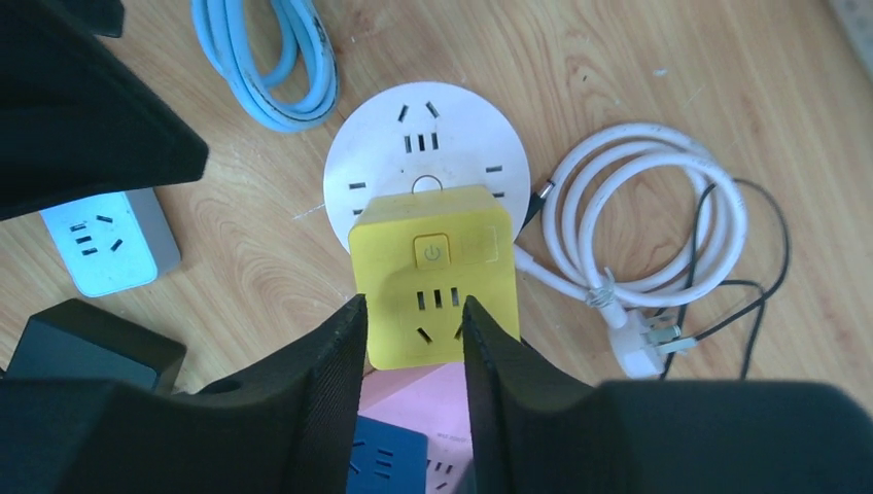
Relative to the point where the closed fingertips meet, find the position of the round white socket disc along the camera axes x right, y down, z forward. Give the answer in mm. [3, -69, 59]
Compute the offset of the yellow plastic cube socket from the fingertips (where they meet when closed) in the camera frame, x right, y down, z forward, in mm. [5, -22, 8]
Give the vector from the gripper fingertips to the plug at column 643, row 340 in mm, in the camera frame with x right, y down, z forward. [119, 32, 87]
